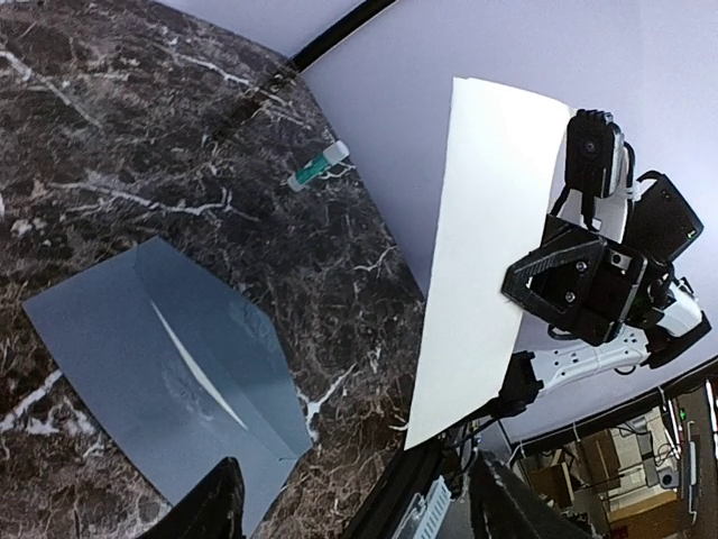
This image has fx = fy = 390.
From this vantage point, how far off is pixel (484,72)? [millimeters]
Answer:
661
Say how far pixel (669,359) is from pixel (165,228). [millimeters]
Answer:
664
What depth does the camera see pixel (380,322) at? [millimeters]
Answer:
535
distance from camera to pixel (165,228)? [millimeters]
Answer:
303
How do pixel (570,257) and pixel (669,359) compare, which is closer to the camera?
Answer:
pixel (570,257)
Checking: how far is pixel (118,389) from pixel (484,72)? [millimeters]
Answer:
772
